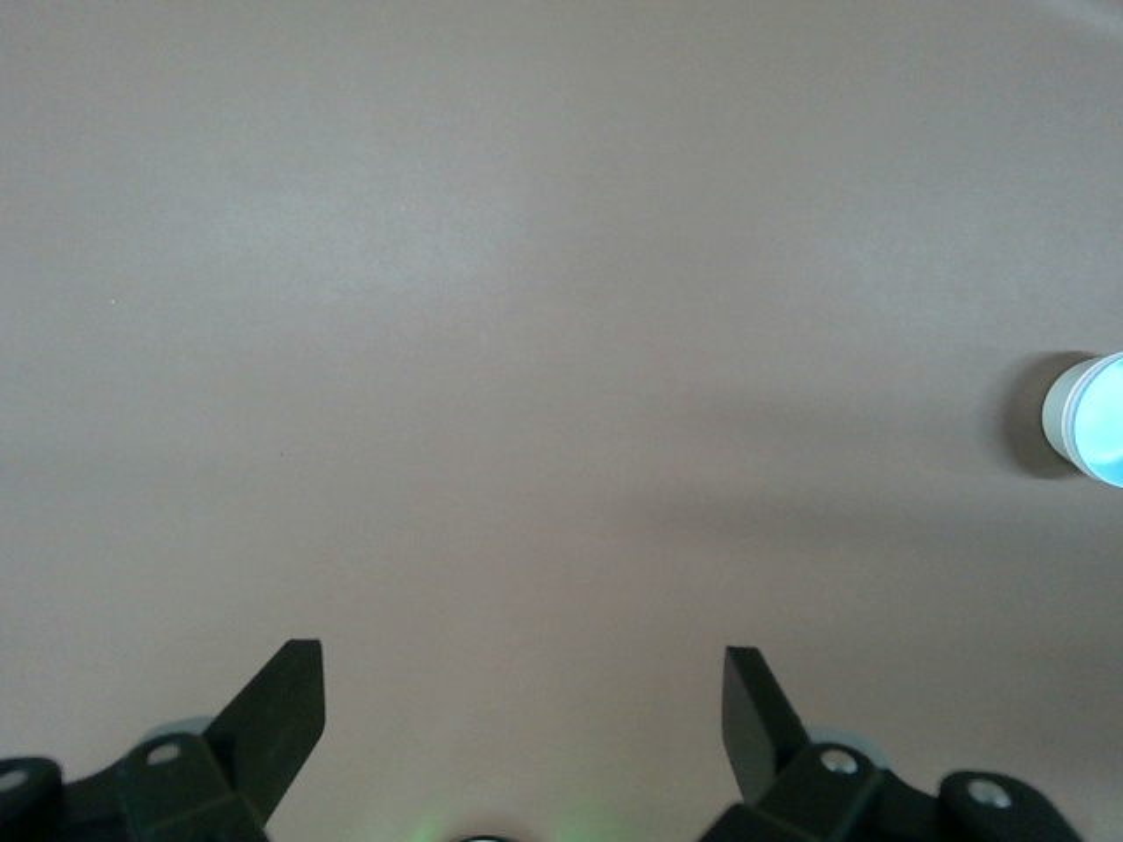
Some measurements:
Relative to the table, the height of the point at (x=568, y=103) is zero millimetres.
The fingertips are four hundred seventy-nine millimetres off the table.
